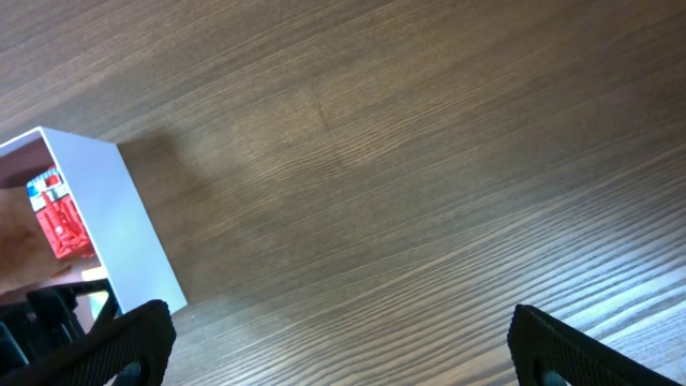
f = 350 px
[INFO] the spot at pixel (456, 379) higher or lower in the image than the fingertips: lower
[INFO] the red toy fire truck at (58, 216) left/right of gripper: left
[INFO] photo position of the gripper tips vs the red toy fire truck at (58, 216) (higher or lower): lower
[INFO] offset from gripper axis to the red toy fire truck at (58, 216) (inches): 9.8 left, 2.9 down
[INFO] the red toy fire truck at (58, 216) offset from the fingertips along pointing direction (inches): 7.6
